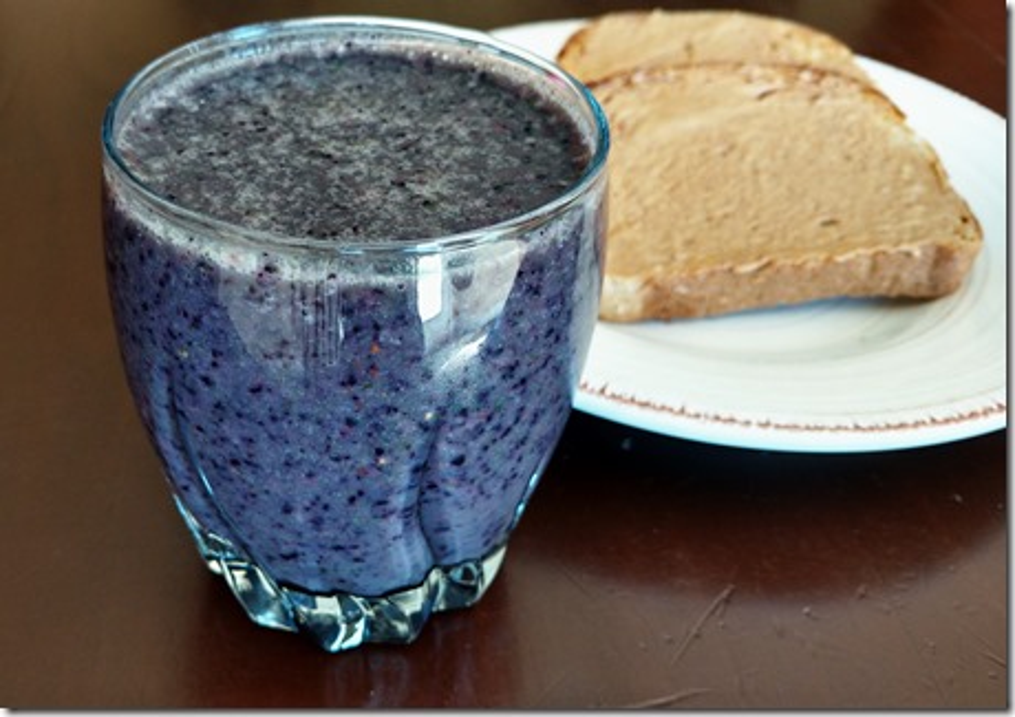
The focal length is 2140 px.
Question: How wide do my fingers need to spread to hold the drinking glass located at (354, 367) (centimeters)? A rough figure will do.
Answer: 8 centimeters

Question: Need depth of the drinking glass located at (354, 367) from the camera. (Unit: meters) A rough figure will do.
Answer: 0.34 meters

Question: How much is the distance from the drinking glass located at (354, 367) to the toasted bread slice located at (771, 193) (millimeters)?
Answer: 212 millimeters

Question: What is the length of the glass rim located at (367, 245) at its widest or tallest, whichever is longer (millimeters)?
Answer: 84 millimeters

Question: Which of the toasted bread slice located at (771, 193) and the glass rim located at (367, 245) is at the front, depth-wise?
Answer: the glass rim

